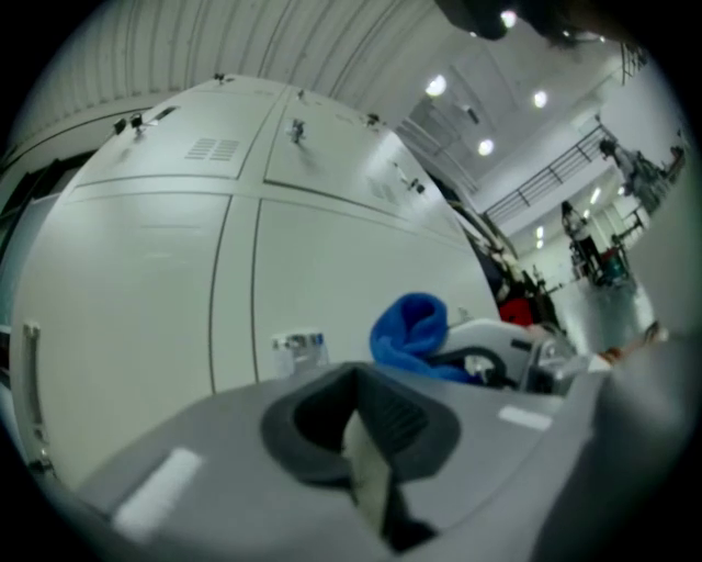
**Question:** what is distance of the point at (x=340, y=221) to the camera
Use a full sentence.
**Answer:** The point at (x=340, y=221) lies at roughly 20.7 centimeters from the camera.

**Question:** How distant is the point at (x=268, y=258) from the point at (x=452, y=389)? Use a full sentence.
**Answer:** The straight-line distance between the point at (x=452, y=389) and the point at (x=268, y=258) is 16.3 centimeters.

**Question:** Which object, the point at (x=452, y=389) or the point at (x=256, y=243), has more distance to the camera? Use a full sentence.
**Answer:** Comparing the point at (x=452, y=389) with the point at (x=256, y=243), the object at greater depth is the point at (x=256, y=243).

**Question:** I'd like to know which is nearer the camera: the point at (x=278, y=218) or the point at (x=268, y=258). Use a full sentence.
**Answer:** When the point at (x=278, y=218) and the point at (x=268, y=258) are compared by distance to the camera, the closer is the point at (x=268, y=258).

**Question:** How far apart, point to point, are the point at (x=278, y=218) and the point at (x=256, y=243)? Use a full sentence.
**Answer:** The direct distance between the point at (x=278, y=218) and the point at (x=256, y=243) works out to 4.0 centimeters.

